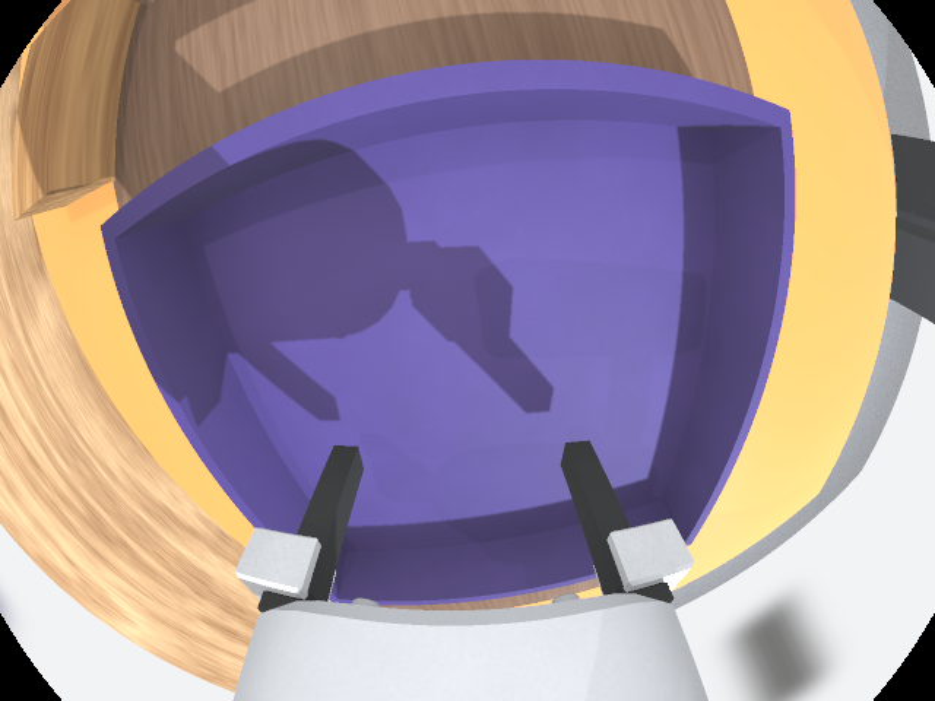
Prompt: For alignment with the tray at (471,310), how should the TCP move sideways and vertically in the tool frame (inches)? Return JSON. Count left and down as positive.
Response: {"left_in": -0.1, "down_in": -1.9}

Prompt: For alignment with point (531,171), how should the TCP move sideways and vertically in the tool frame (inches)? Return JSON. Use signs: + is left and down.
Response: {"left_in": -0.8, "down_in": -3.5}

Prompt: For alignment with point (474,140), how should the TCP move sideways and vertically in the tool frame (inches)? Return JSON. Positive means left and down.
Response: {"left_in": -0.2, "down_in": -3.8}

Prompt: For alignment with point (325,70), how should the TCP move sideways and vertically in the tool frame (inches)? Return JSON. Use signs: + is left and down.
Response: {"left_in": 1.6, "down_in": -4.9}

